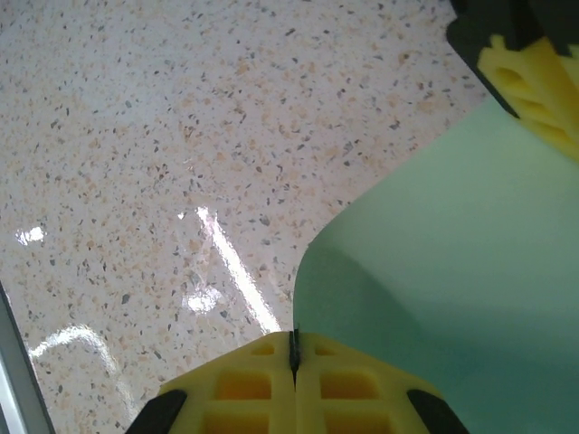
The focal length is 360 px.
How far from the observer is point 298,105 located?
0.452ft

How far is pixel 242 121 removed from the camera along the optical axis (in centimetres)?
14.5

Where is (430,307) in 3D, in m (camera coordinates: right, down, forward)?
(0.044, 0.028, 0.113)

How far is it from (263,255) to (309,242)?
0.019m

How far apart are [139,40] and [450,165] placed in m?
0.151

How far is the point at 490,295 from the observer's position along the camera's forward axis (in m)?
0.107

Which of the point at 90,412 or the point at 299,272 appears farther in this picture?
the point at 90,412

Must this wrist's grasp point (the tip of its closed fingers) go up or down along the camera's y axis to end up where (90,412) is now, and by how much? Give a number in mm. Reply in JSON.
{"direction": "down", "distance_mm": 50}

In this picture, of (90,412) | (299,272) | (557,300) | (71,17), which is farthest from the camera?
(71,17)

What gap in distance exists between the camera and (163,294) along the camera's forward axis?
0.485 feet

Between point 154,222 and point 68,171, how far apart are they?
0.197 ft

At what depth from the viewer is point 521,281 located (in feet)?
0.344

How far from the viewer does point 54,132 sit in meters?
0.179

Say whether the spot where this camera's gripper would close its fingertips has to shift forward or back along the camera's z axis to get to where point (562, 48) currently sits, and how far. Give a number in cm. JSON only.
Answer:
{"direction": "back", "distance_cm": 2.9}

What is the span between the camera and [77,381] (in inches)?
6.21

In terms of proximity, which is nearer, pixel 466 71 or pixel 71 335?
pixel 466 71

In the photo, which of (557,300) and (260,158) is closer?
(557,300)

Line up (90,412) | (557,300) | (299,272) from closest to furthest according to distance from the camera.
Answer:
(557,300)
(299,272)
(90,412)

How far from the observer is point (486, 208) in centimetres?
11.1

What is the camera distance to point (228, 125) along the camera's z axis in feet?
0.482

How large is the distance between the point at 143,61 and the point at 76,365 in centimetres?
14.4

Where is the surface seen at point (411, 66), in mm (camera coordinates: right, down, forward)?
(43, -55, 125)

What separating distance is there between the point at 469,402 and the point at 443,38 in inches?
4.73

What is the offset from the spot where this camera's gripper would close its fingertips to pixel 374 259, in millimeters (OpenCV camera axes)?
(27, -22, 28)

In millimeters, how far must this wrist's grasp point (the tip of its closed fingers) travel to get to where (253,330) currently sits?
44

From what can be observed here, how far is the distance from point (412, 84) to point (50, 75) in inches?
7.20

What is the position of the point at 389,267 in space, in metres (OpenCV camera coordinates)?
(0.033, 0.016, 0.118)
